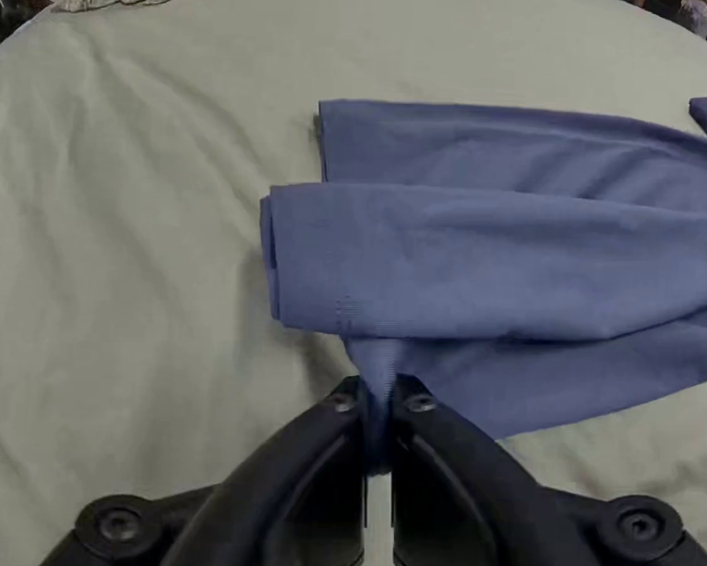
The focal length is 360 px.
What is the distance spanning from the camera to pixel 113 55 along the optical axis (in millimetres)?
277

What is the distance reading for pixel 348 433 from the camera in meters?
0.087

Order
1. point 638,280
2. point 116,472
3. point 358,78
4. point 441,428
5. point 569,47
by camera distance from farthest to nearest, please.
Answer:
1. point 569,47
2. point 358,78
3. point 638,280
4. point 116,472
5. point 441,428

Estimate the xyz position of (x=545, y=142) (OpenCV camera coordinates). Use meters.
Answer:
(0.132, -0.093, 0.210)

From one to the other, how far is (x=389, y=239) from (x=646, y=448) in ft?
0.577

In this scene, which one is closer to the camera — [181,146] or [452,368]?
[452,368]

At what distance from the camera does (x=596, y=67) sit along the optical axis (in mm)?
310

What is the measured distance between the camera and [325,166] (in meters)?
0.207

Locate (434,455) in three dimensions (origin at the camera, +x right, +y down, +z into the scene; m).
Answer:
(0.018, 0.040, 0.075)

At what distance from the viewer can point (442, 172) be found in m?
0.196

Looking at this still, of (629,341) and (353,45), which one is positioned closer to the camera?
(629,341)

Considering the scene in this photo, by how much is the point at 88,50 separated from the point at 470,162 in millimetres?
441

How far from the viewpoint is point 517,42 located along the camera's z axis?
318 millimetres

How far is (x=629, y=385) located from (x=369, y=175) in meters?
0.182

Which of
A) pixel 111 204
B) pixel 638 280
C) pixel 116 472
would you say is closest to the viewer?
pixel 116 472

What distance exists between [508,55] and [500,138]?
0.177m

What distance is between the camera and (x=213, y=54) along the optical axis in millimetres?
273

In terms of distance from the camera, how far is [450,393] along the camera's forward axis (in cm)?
14.5

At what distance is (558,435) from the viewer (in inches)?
5.58

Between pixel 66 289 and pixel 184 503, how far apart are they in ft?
0.561

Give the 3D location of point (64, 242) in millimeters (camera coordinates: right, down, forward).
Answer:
(-181, -16, 178)

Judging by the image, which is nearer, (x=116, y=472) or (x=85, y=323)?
(x=116, y=472)

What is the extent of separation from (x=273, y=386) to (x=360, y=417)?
73 millimetres
